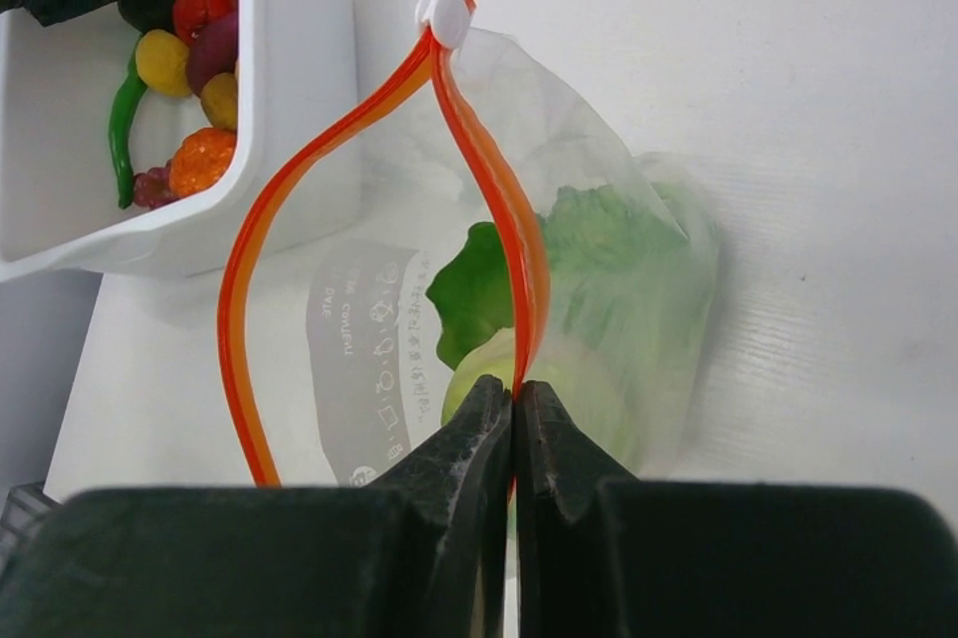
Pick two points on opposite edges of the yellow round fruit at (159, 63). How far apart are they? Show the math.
Physical size ≈ 4.7 cm
Endpoints: (136, 65), (186, 62)
Apparent size = √((186 − 136)² + (65 − 62)²) = 50 px
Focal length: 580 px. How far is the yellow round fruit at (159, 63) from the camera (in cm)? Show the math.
Depth = focal length × physical size ÷ apparent size = 580 × 4.7 ÷ 50 = 54.5 cm
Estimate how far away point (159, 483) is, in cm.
56.3
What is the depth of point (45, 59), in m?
0.529
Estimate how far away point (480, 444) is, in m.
0.098
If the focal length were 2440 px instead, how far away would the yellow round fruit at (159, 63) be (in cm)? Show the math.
Depth = focal length × physical size ÷ apparent size = 2440 × 4.7 ÷ 50 = 229.4 cm
